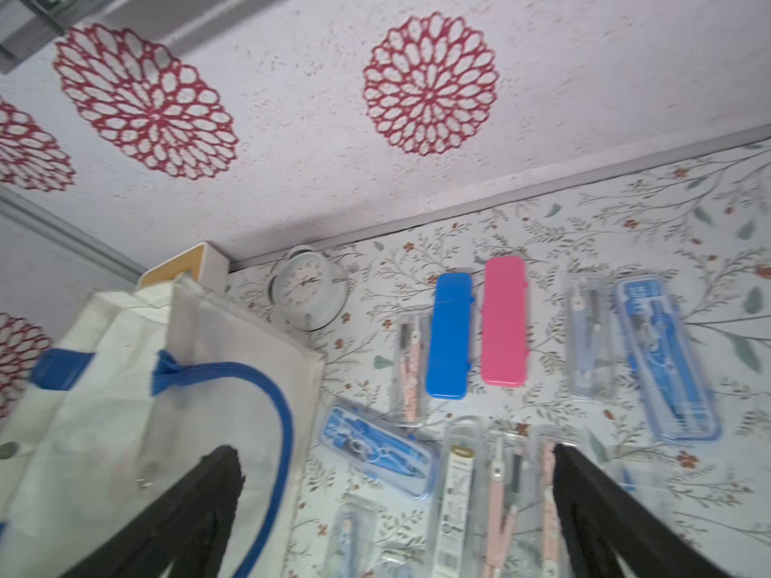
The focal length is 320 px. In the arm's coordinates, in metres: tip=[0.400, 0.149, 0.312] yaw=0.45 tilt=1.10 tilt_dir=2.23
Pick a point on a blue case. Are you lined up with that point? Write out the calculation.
Blue case: at (450, 330)
Where the gripper would land, going straight down: (514, 506)
Error right in the image ≈ -0.044 m
Error up in the image ≈ 0.181 m
Image right, in the arm's axes = (cos(yaw), sin(yaw)) = (cos(0.45), sin(0.45)) = (0.900, 0.435)
Image up, in the arm's axes = (-sin(yaw), cos(yaw)) = (-0.435, 0.900)
Move = error right × image right + error up × image up = -0.044 × (0.900, 0.435) + 0.181 × (-0.435, 0.900) = (-0.118, 0.144) m
Target = tip + move = (0.400, 0.149) + (-0.118, 0.144) = (0.282, 0.293) m
Distance to move = √((-0.118)² + 0.144²) = 0.186 m
Lined up (within 0.02 m)? 0.186 ≥ 0.02, so no
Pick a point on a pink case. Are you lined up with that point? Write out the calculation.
Pink case: at (505, 352)
Where the gripper would land, going straight down: (514, 506)
Error right in the image ≈ 0.018 m, ignoring height (the point only appears left of the landing spot because of the viewpoint)
Error up in the image ≈ 0.143 m
Image right, in the arm's axes = (cos(yaw), sin(yaw)) = (cos(0.45), sin(0.45)) = (0.900, 0.435)
Image up, in the arm's axes = (-sin(yaw), cos(yaw)) = (-0.435, 0.900)
Move = error right × image right + error up × image up = 0.018 × (0.900, 0.435) + 0.143 × (-0.435, 0.900) = (-0.046, 0.137) m
Target = tip + move = (0.400, 0.149) + (-0.046, 0.137) = (0.354, 0.286) m
Distance to move = √((-0.046)² + 0.137²) = 0.145 m
Lined up (within 0.02 m)? 0.145 ≥ 0.02, so no
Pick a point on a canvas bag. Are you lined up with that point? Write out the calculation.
Canvas bag: at (167, 376)
Where the gripper would land, going straight down: (514, 506)
Error right in the image ≈ -0.228 m
Error up in the image ≈ 0.077 m
Image right, in the arm's axes = (cos(yaw), sin(yaw)) = (cos(0.45), sin(0.45)) = (0.900, 0.435)
Image up, in the arm's axes = (-sin(yaw), cos(yaw)) = (-0.435, 0.900)
Move = error right × image right + error up × image up = -0.228 × (0.900, 0.435) + 0.077 × (-0.435, 0.900) = (-0.239, -0.030) m
Target = tip + move = (0.400, 0.149) + (-0.239, -0.030) = (0.161, 0.119) m
Distance to move = √((-0.239)² + (-0.030)²) = 0.241 m
Lined up (within 0.02 m)? 0.241 ≥ 0.02, so no
